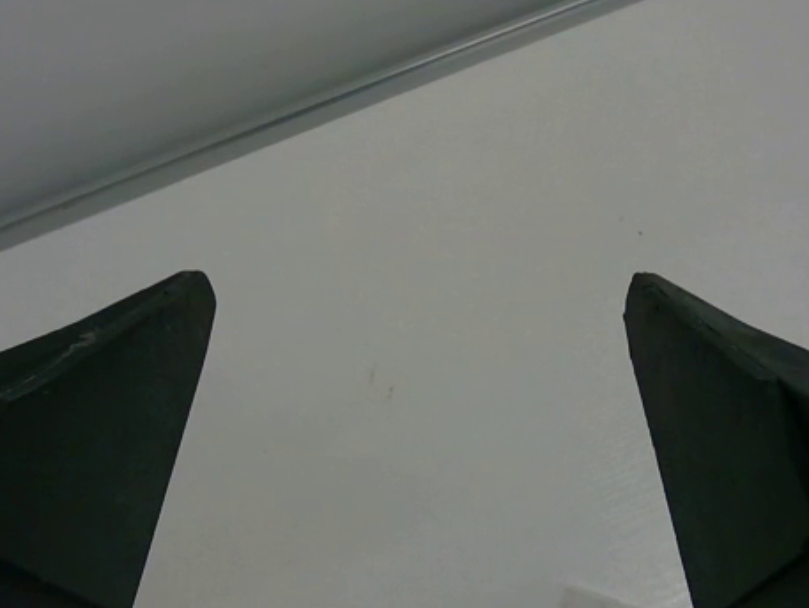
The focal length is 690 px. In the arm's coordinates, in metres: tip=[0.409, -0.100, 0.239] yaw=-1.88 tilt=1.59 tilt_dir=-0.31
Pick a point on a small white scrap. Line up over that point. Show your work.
Small white scrap: pixel (576, 601)
Spot straight below the gripper: (522, 561)
Error right in the picture: about 0.023 m
Error up in the picture: about -0.019 m
Picture right, in the arm's axes = (cos(yaw), sin(yaw)) = (cos(-1.88), sin(-1.88)) = (-0.304, -0.953)
Picture up, in the arm's axes = (-sin(yaw), cos(yaw)) = (0.953, -0.304)
Move = error right * picture right + error up * picture up = 0.023 * (-0.304, -0.953) + (-0.019) * (0.953, -0.304) = (-0.025, -0.016) m
Target = tip + move = (0.409, -0.100) + (-0.025, -0.016) = (0.384, -0.116) m
Distance to move = sqrt((-0.025)^2 + (-0.016)^2) = 0.030 m
Lined up to begin with (within 0.02 m)? 0.030 >= 0.02, so no
